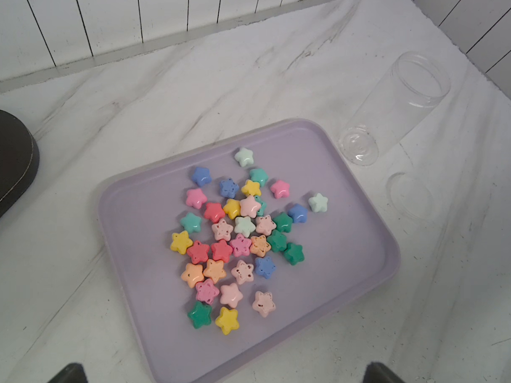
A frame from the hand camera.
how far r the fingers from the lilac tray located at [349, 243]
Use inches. 11.3in
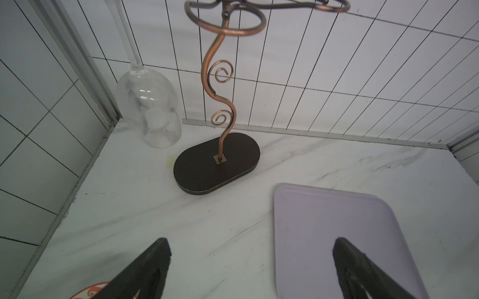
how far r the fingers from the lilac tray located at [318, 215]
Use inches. 13.6in
